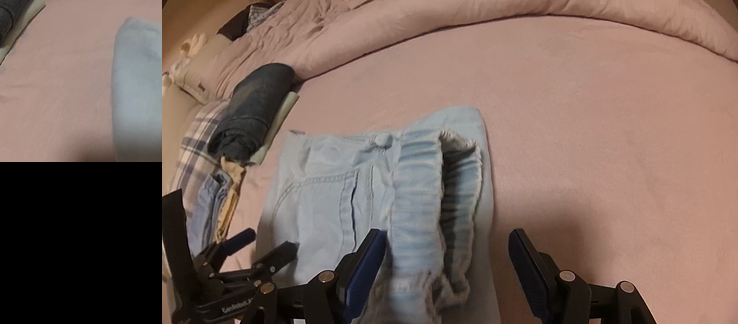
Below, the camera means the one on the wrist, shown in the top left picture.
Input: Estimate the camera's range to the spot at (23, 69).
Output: The range from the camera to the spot at (23, 69) is 21.4 cm.
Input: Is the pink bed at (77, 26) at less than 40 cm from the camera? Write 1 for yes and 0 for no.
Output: 1
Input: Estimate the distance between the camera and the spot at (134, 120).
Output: In this image, the depth of the spot at (134, 120) is roughly 11.3 cm.
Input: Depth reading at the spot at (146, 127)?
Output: The spot at (146, 127) sits 10.6 cm from the camera.
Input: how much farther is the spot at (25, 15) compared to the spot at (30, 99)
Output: From the camera, the spot at (25, 15) is more distant than the spot at (30, 99) by 10.6 cm.
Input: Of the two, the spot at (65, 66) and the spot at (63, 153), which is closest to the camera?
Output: Checking the spot at (65, 66) against the spot at (63, 153), the one with less depth is the spot at (63, 153).
